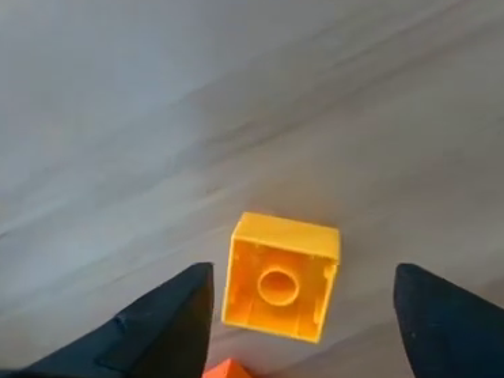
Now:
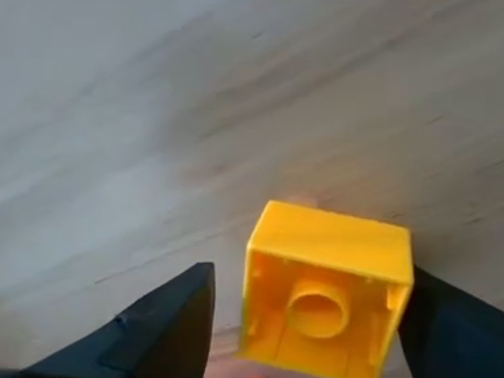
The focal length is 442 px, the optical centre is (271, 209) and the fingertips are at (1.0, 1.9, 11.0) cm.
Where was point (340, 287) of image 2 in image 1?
[293, 265]
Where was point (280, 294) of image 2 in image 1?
[253, 272]
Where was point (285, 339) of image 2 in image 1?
[256, 306]
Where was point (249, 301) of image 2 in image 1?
[231, 278]
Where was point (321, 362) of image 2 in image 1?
[280, 323]
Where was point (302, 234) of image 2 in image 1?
[267, 230]
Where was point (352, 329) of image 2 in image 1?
[302, 296]
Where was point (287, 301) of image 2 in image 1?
[257, 277]
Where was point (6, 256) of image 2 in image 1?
[28, 263]
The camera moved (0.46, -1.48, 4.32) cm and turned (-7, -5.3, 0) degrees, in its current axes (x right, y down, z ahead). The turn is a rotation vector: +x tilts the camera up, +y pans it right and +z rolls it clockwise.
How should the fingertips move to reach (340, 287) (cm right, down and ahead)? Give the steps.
Match in image 1: (293, 265)
Lens distortion: small
With the camera's turn undone = (293, 265) rotated by (7, 5.3, 0) degrees = (334, 211)
Parallax in y = 211 − 287 = -76 px
Pixels from centre = 211 − 209 = 2 px
Depth = (focal length × move down − pixels from centre × move ahead) ÷ parallax = (442 × (-1.48) − 2 × 4.32) ÷ (-76) = (-654.16 − 8.64) ÷ (-76) = -662.8 ÷ (-76) = 8.7 cm
Right of the camera = (x − centre x) × depth ÷ focal length = (340 − 271) × 8.7 ÷ 442 = 1.4 cm
Down from the camera = (y − centre y) × depth ÷ focal length = (287 − 209) × 8.7 ÷ 442 = 1.5 cm
From the fingertips = (right, down, depth) − fingertips = (1.4, 1.5, 8.7) − (1.0, 1.9, 11.0) = (0.4, -0.4, -2.3) cm
Between the fingers? maybe
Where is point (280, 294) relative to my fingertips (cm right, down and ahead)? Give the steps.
Match in image 1: (253, 272)
Lens distortion: small
With the camera's turn undone = (253, 272) rotated by (7, 5.3, 0) degrees = (294, 218)
Parallax in y = 218 − 294 = -76 px
Pixels from centre = 218 − 209 = 9 px
Depth = (focal length × move down − pixels from centre × move ahead) ÷ parallax = (442 × (-1.48) − 9 × 4.32) ÷ (-76) = (-654.16 − 38.88) ÷ (-76) = -693.04 ÷ (-76) = 9.1 cm
Right of the camera = (x − centre x) × depth ÷ focal length = (280 − 271) × 9.1 ÷ 442 = 0.2 cm
Down from the camera = (y − centre y) × depth ÷ focal length = (294 − 209) × 9.1 ÷ 442 = 1.8 cm
From the fingertips = (right, down, depth) − fingertips = (0.2, 1.8, 9.1) − (1.0, 1.9, 11.0) = (-0.8, -0.1, -1.9) cm
Between the fingers? yes
